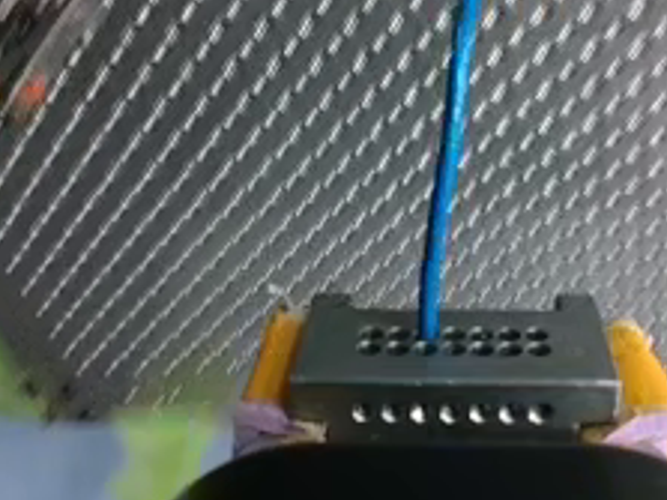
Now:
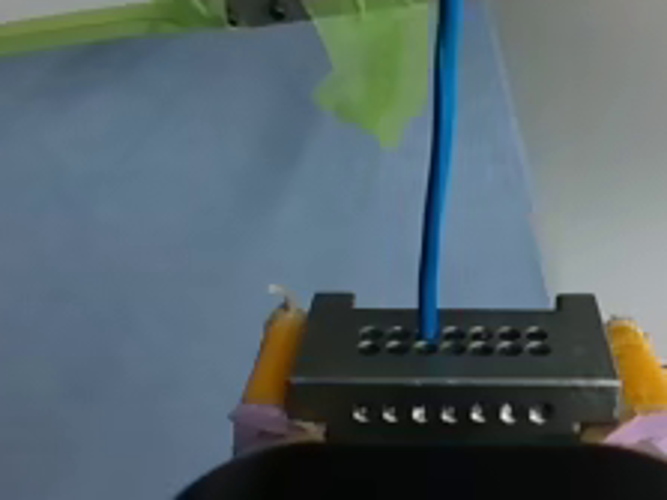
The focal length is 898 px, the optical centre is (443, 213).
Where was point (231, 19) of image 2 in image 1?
[49, 417]
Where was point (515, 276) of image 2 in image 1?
out of view
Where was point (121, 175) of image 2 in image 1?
out of view
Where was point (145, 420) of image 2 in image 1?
out of view
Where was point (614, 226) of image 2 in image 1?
out of view
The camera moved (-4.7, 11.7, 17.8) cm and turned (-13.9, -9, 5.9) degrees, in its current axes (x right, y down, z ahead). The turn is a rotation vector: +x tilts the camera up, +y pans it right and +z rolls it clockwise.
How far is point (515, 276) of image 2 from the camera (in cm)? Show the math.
Match in image 1: out of view, so can't triangulate
Estimated depth ≈ 73.7 cm
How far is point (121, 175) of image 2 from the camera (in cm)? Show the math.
Match in image 1: out of view, so can't triangulate
Estimated depth ≈ 69.6 cm
